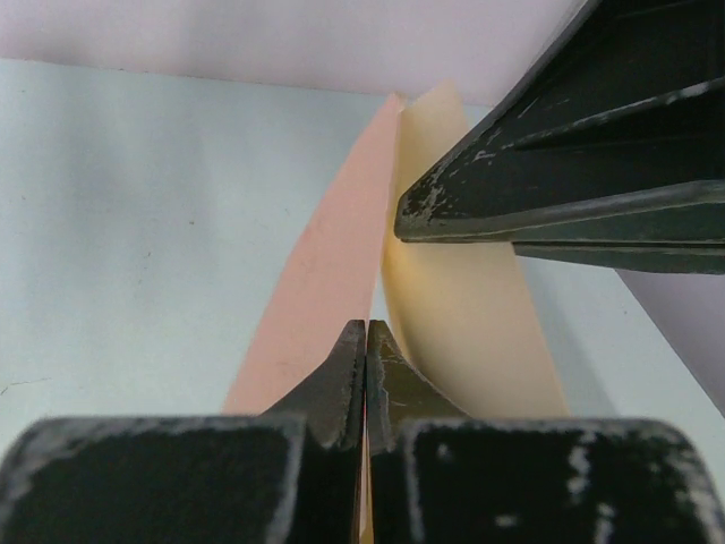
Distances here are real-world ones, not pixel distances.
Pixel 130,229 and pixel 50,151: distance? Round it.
0.12m
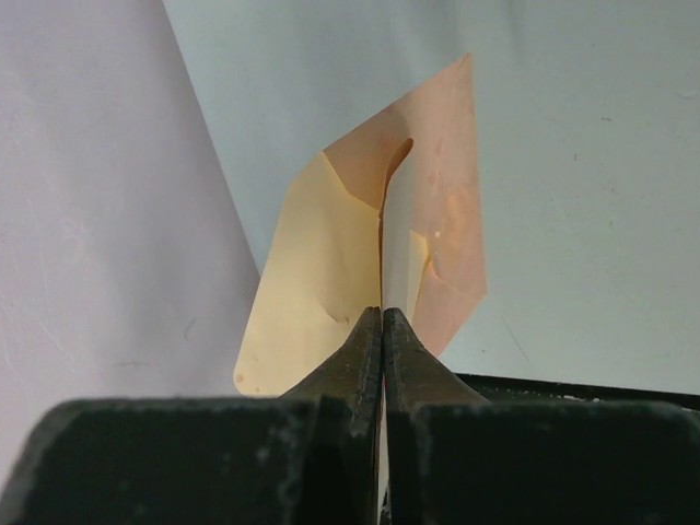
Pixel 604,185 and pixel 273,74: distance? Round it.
0.41m
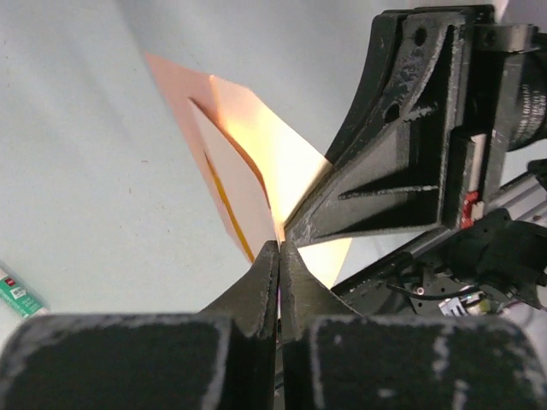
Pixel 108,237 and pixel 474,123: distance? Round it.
0.39m
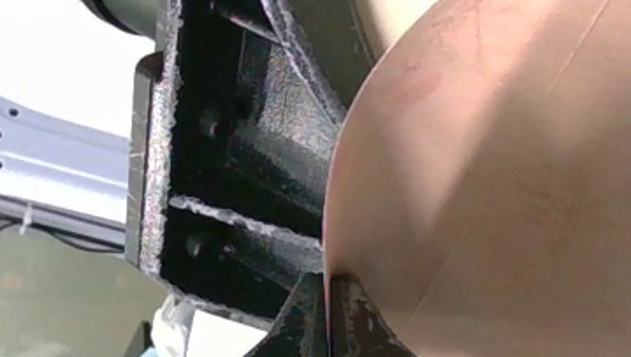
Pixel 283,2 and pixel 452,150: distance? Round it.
0.04m
